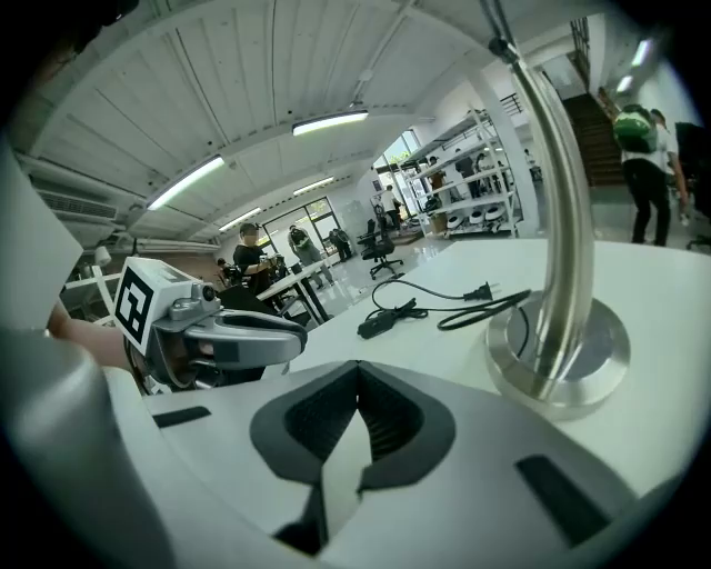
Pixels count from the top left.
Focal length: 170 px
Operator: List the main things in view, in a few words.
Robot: Metal stand, black cable, white table, grippers, people, shelves, office chair
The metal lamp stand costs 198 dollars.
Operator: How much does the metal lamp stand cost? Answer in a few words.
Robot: 198 dollars
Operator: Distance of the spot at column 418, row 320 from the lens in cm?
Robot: The depth is 26 cm.
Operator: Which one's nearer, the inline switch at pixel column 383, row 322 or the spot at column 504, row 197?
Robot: The inline switch at pixel column 383, row 322 is closer to the camera.
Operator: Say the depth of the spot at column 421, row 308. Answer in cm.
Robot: Maybe 27 cm.
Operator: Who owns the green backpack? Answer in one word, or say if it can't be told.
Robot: Unknown
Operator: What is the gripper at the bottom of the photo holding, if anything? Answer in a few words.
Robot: Nothing
